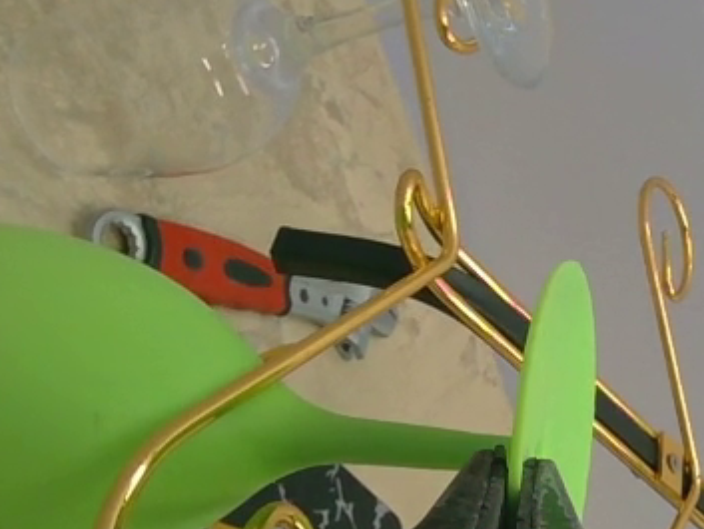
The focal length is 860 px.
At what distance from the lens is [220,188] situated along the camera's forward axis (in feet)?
1.622

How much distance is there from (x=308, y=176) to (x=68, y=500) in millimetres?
444

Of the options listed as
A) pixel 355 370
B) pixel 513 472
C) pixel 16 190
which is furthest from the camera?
pixel 355 370

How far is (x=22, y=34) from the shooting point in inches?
15.28

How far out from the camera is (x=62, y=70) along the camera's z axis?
1.311 feet

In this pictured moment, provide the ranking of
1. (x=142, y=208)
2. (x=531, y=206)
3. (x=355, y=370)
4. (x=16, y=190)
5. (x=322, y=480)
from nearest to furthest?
(x=16, y=190) → (x=142, y=208) → (x=322, y=480) → (x=355, y=370) → (x=531, y=206)

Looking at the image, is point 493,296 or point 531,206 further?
point 531,206

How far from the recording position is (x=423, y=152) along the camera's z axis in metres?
0.700

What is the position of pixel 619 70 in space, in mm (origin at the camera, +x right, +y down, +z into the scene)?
(191, -141, 604)

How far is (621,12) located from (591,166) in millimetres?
119

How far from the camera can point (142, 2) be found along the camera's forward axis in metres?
0.437

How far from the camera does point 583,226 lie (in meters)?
0.678

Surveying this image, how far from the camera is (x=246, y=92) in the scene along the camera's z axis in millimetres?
398

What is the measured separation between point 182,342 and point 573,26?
1.729ft

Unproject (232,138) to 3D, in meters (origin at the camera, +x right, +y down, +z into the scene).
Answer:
(-0.050, -0.055, 0.406)

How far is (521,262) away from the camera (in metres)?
0.719

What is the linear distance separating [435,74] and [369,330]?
213 millimetres

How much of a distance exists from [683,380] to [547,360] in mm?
616

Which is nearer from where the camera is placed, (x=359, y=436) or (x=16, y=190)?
(x=359, y=436)

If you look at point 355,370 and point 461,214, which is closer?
point 355,370

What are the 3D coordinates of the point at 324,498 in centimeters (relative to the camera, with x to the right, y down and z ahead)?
(-1.5, 13.3, 49.8)

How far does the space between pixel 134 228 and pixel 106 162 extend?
0.104 feet

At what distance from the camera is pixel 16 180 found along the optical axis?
1.283 ft
